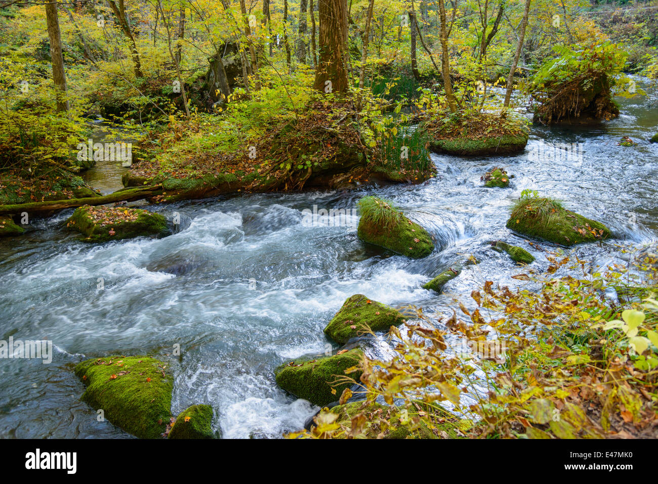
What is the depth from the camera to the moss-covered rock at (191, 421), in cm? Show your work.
Edge pixels: (167, 435), (214, 435)
Actual size across the view ≈ 39.3 cm
Size in the image = 214 - 167 = 47 px
Focal length ≈ 350 px
Distance = focal length * actual size / size in the image = 350 * 39.3 / 47 = 292.7 cm
